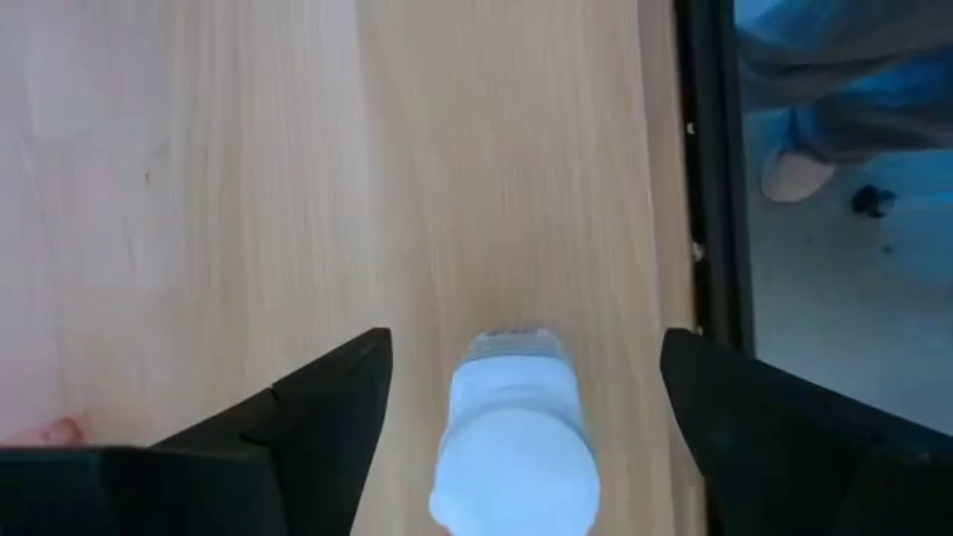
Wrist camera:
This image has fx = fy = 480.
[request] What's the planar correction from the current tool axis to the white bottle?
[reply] Left: 0.2 cm, down: 2.5 cm.
